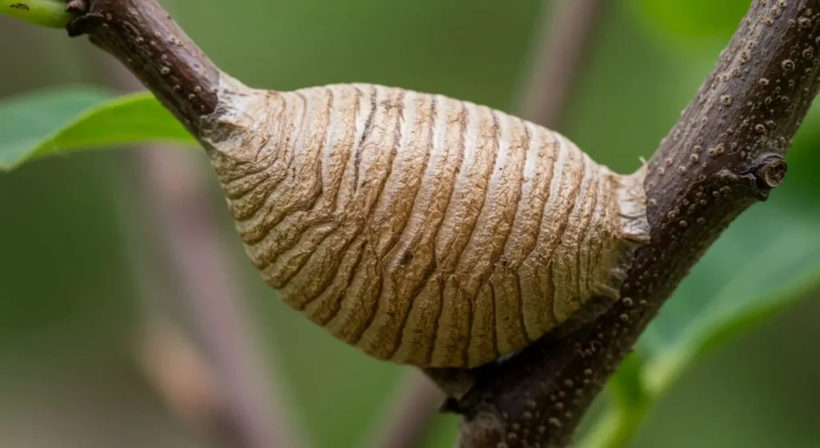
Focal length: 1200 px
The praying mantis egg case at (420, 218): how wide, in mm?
18 millimeters
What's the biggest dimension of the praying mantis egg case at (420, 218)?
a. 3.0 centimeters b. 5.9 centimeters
a
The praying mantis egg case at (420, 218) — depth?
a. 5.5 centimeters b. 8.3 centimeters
b
